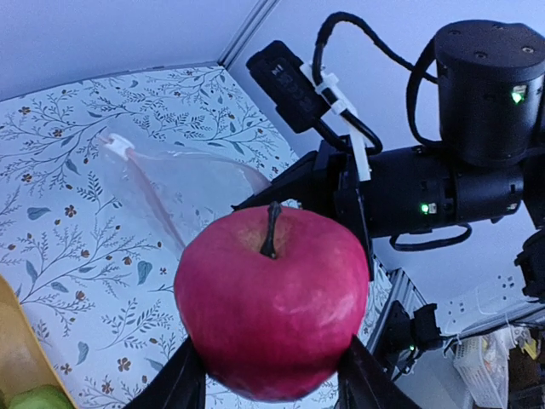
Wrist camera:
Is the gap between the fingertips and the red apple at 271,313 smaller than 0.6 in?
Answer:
No.
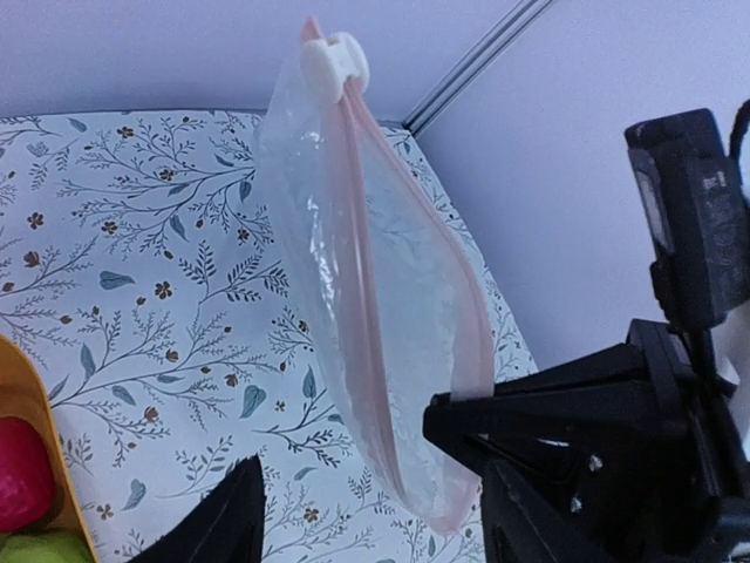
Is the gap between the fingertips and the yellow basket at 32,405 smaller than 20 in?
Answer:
Yes.
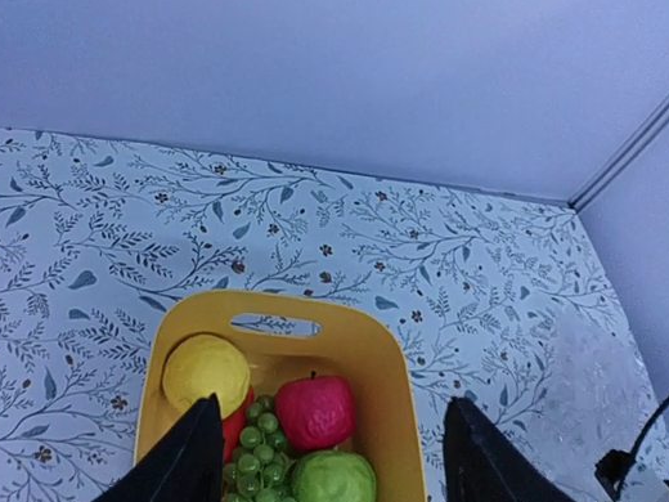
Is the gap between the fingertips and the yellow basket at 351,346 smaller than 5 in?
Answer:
No.
